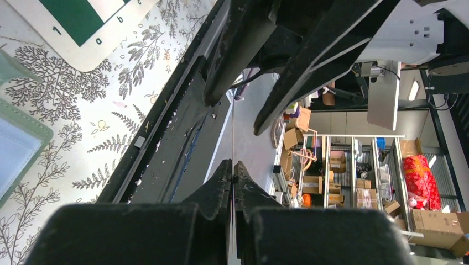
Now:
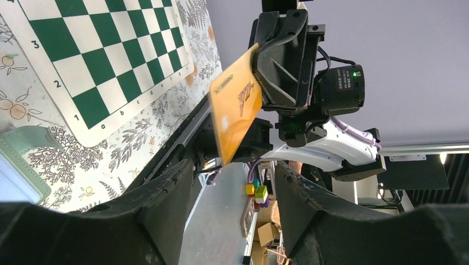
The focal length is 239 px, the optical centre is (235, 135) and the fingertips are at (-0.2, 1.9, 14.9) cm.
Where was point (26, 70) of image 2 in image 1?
out of view
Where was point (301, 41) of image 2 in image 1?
out of view
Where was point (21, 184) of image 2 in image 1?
[8, 130]
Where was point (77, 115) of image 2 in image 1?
[56, 26]
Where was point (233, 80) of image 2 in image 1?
out of view
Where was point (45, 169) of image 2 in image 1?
[36, 106]
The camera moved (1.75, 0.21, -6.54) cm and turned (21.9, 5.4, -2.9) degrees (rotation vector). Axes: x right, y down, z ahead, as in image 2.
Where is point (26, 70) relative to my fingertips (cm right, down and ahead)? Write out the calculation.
Match in image 1: out of view, so can't triangulate
Depth ~ 20.8 cm
Right of the camera ~ -18.5 cm
Down from the camera ~ -5.7 cm
From the fingertips = (right, down, depth) - fingertips = (-18.5, -5.7, 20.8) - (-0.2, 1.9, 14.9) = (-18.3, -7.6, 5.9) cm
Between the fingers? no
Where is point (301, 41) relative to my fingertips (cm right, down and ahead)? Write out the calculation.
Match in image 1: out of view, so can't triangulate
Depth ~ 23.7 cm
Right of the camera = (x - centre x) * depth / focal length = (301 - 235) * 23.7 / 239 = 6.5 cm
Down from the camera = (y - centre y) * depth / focal length = (41 - 135) * 23.7 / 239 = -9.3 cm
From the fingertips = (right, down, depth) - fingertips = (6.5, -9.3, 23.7) - (-0.2, 1.9, 14.9) = (6.7, -11.2, 8.8) cm
Between the fingers? no
